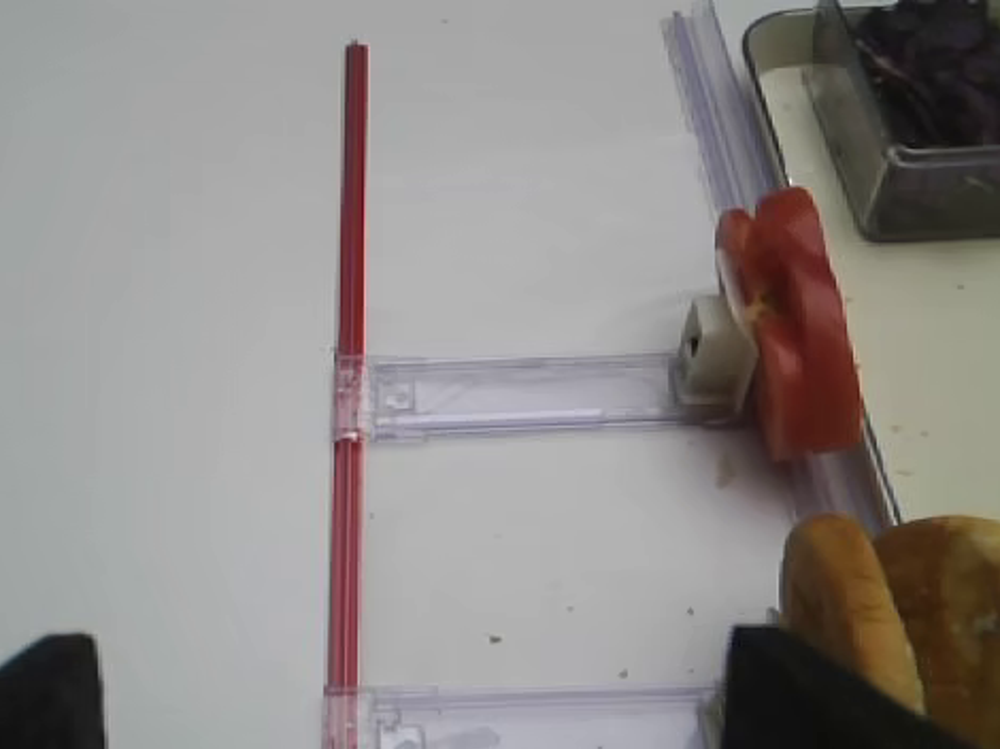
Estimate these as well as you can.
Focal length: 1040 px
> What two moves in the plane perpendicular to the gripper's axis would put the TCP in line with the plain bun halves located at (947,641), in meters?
0.143 meters to the right, then 0.075 meters down
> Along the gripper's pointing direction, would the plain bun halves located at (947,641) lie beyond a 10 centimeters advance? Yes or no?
yes
